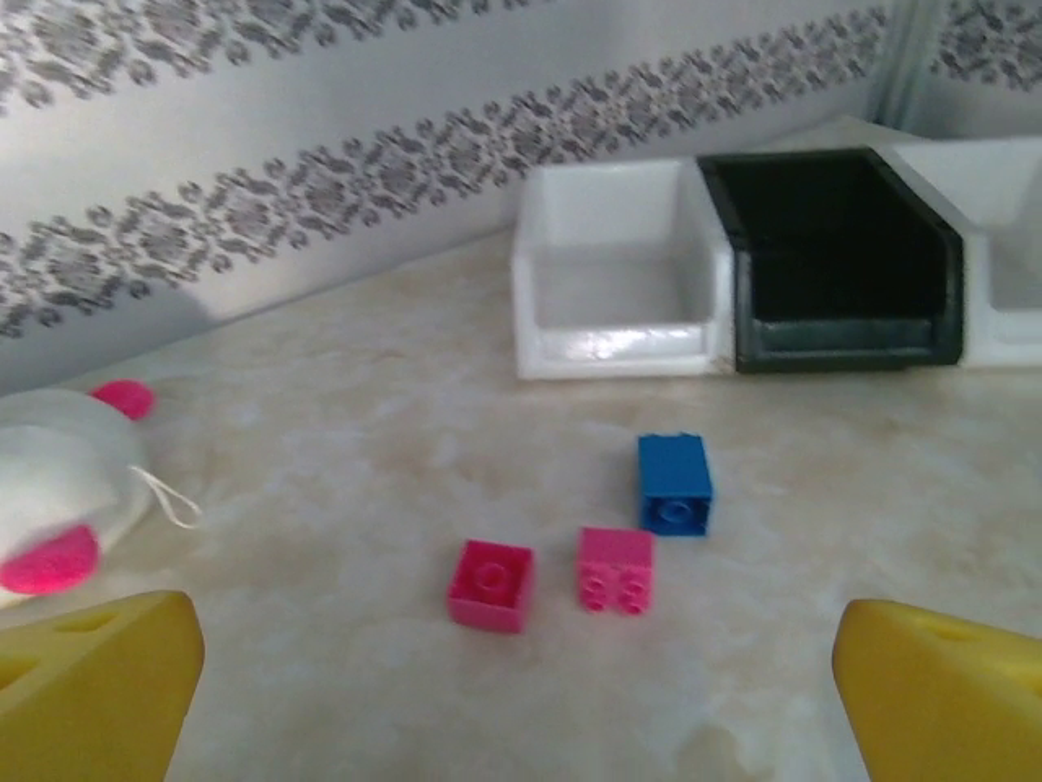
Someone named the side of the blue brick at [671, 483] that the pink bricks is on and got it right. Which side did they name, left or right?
left
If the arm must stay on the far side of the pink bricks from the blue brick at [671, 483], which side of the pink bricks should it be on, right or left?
left
